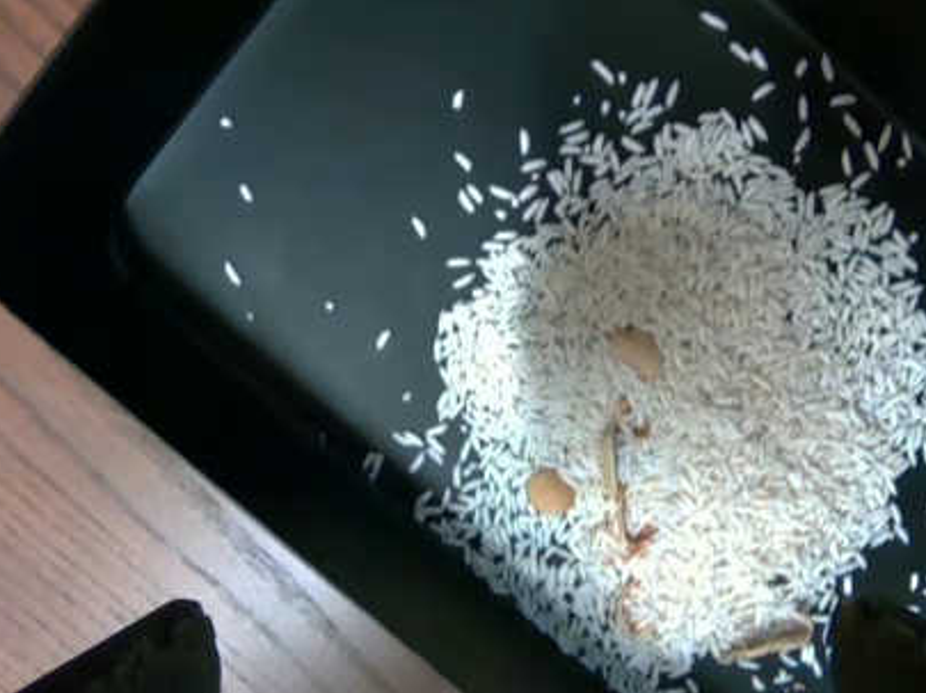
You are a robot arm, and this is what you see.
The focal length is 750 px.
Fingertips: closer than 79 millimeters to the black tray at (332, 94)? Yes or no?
no
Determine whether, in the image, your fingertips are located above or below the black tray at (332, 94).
below
